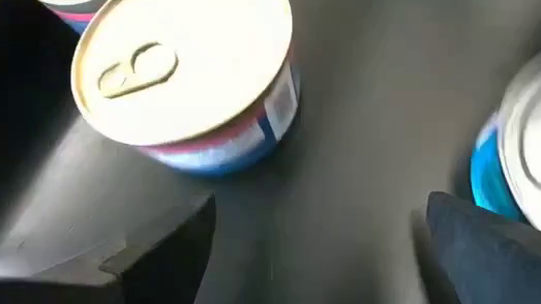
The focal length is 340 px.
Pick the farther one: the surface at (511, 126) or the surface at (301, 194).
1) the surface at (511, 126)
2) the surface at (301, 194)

2

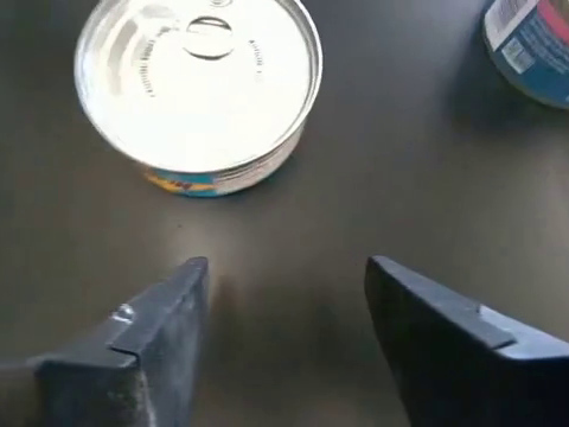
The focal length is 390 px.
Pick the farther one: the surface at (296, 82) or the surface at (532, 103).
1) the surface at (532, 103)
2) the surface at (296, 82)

1

